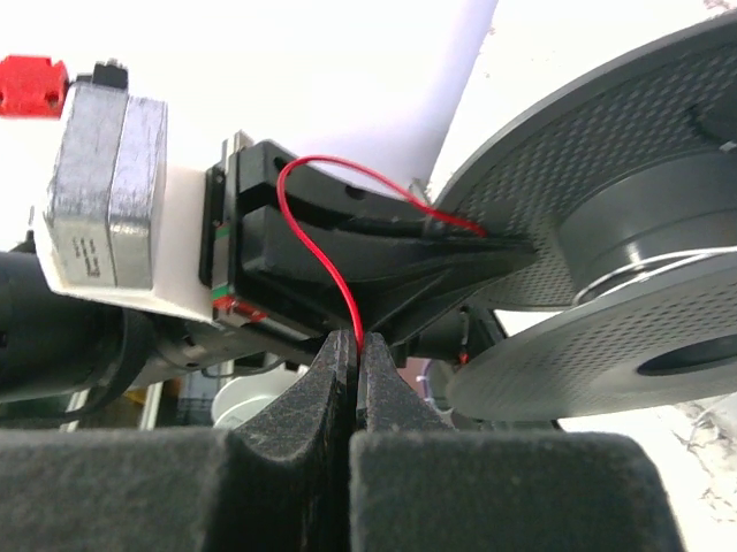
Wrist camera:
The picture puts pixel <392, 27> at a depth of 62 centimetres.
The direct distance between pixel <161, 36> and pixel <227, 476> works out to 67 centimetres.
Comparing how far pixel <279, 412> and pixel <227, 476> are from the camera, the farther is pixel <279, 412>.
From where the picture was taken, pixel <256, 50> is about 62 centimetres away.
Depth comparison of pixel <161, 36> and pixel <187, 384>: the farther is pixel <187, 384>.
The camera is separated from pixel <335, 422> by 8 centimetres.
